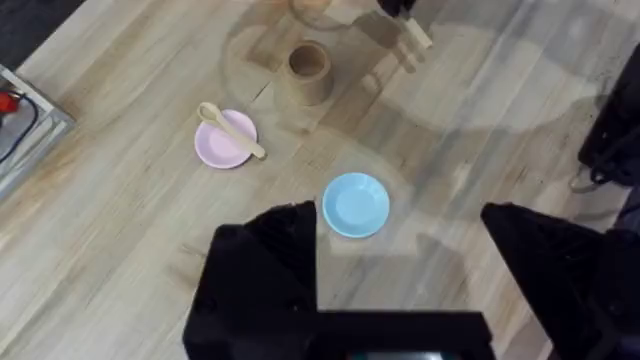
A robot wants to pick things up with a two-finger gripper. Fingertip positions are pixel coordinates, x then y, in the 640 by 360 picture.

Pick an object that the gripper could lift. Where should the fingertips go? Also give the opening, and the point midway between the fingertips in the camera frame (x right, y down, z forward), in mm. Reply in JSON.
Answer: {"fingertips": [[197, 161], [257, 123]], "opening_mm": 90, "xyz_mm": [-114, -53, 466]}

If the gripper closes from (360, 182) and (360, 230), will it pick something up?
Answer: No

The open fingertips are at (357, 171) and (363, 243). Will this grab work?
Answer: Yes

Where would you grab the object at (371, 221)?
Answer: [[318, 196], [391, 216]]

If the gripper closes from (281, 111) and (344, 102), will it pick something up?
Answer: No

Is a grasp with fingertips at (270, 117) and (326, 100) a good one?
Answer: No

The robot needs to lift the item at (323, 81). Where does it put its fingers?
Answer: [[278, 78], [340, 71]]

